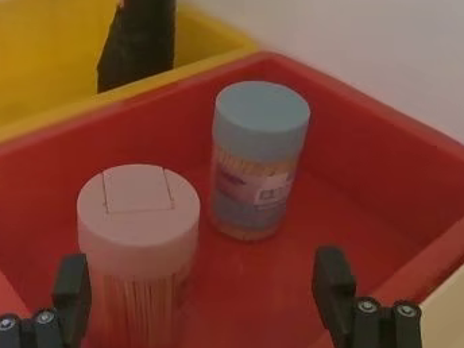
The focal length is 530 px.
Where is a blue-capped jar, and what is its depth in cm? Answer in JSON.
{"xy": [261, 116], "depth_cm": 26.5}
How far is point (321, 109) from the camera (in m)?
0.328
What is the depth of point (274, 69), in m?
0.345
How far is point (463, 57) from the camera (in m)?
0.272
